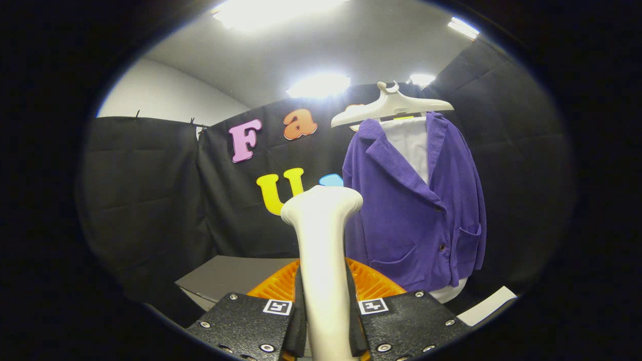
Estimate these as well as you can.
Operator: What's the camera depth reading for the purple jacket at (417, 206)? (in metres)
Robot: Approximately 0.327 m.
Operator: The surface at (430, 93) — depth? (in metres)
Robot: Approximately 0.948 m.
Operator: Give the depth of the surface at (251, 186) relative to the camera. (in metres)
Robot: Approximately 1.019 m.
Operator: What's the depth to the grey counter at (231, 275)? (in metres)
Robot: Approximately 0.396 m.
